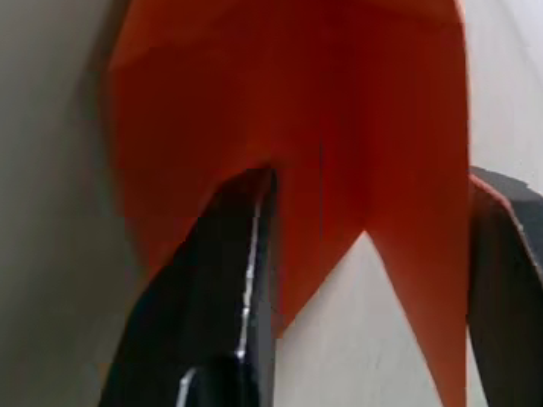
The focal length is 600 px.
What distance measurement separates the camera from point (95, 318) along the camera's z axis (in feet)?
0.302

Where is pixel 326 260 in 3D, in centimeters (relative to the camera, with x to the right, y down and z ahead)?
(1.2, 1.3, 13.5)

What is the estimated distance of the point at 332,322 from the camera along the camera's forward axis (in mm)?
152

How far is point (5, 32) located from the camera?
0.244 ft

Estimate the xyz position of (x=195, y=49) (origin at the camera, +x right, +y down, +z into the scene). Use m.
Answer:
(-0.011, -0.022, 0.086)

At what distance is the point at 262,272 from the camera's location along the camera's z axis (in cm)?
7.0

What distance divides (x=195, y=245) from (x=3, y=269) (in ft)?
0.086

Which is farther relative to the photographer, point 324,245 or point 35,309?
point 324,245

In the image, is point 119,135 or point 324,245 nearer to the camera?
point 119,135

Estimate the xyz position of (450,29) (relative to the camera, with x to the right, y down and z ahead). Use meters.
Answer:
(0.026, -0.025, 0.082)

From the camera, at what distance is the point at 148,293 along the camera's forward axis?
0.068 metres

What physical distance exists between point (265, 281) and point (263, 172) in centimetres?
2.1

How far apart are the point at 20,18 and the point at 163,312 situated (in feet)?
0.135

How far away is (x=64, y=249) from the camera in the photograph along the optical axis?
86 millimetres

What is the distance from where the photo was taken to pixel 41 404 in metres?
0.088

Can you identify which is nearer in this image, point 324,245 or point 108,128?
point 108,128

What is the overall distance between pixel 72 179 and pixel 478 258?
0.056 metres

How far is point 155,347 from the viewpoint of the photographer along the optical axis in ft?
0.209

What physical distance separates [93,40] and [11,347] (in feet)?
0.139

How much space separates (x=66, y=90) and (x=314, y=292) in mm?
78

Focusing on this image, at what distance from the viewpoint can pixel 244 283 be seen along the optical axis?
0.067m
